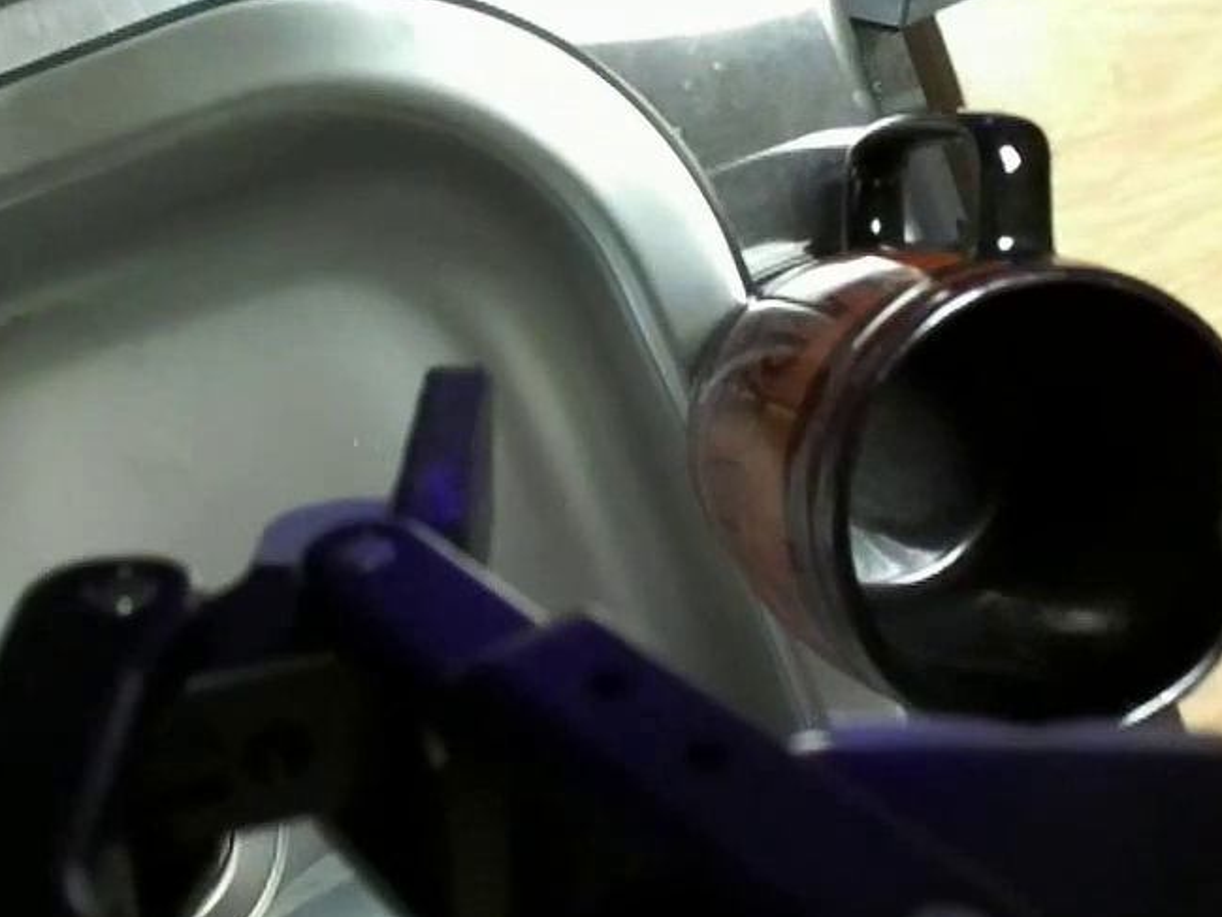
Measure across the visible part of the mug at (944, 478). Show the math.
Actual size ≈ 9.4 cm
Opposite edges: (781, 620), (1162, 292)
Size in the image = √((1162 − 781)² + (620 − 292)²) = 503 px
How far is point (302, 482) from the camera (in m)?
0.48
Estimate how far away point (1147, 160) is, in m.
0.36
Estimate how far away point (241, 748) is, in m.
0.11
